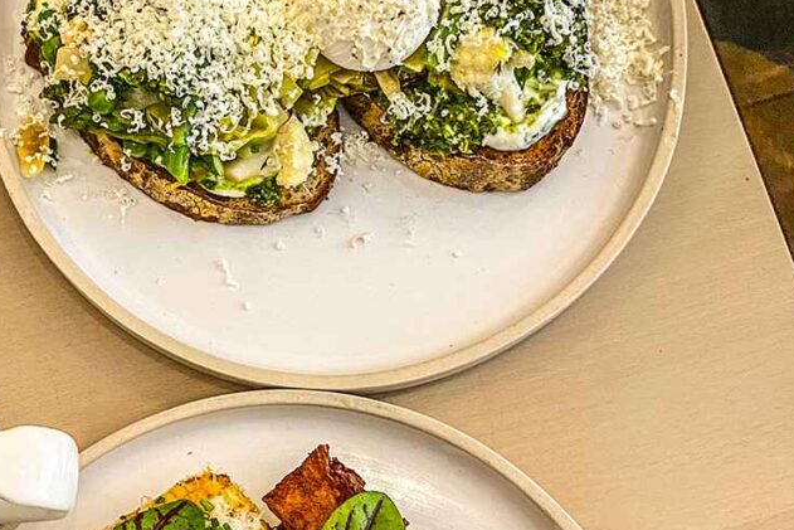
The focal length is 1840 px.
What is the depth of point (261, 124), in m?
0.657
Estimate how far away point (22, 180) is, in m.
0.673
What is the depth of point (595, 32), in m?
0.681
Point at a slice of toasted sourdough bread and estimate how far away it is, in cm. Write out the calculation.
Location: (223, 205)
Endpoints: (95, 154), (329, 189)
Apparent size = √((329 − 95)² + (189 − 154)²) = 237 px
Actual size ≈ 8.7 cm
Distance = focal length × actual size ÷ apparent size = 1840 × 8.7 ÷ 237 = 67.5 cm
